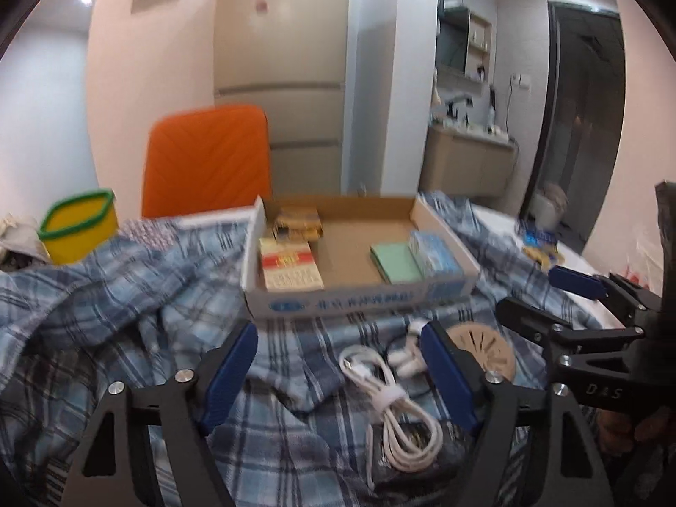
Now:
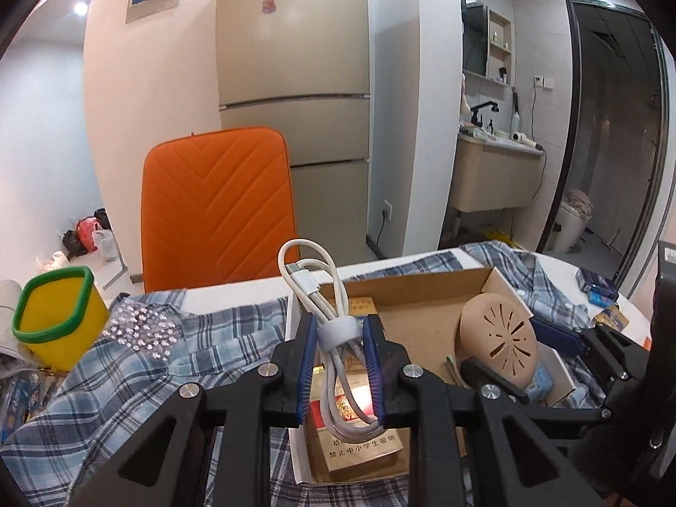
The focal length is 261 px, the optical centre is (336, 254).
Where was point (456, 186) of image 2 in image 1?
[427, 172]
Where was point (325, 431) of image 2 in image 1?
[269, 273]
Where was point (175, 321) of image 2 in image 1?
[173, 231]
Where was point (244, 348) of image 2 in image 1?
[222, 243]
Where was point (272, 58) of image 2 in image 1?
[261, 51]
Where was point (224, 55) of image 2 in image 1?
[220, 47]
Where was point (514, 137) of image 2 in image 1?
[489, 130]
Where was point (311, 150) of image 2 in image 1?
[291, 131]
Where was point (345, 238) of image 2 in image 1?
hidden
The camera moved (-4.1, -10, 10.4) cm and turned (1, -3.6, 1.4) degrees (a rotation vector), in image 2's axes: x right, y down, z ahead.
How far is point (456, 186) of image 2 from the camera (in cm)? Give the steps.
Match in image 1: (427, 172)
Lens distortion: too large to triangulate
Depth by eye ≈ 125.7 cm
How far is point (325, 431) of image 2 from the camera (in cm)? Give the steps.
Match in image 1: (269, 273)
Lens distortion: too large to triangulate
Depth by eye ≈ 15.1 cm
